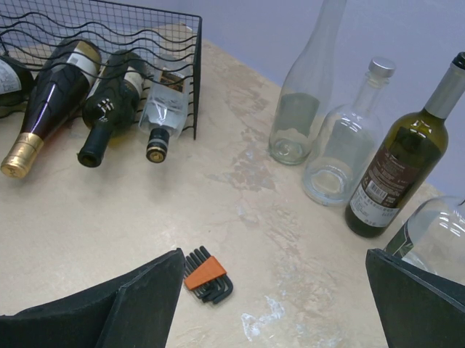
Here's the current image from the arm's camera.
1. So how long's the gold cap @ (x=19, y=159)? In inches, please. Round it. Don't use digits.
Three inches
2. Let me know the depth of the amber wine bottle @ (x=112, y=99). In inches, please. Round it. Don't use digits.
Nineteen inches
